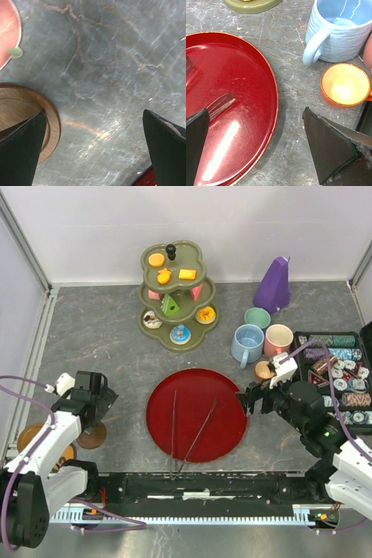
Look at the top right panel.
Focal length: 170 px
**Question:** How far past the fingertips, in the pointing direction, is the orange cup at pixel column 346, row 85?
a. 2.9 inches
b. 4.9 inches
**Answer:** a.

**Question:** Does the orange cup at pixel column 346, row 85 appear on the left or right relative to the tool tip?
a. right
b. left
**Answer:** a.

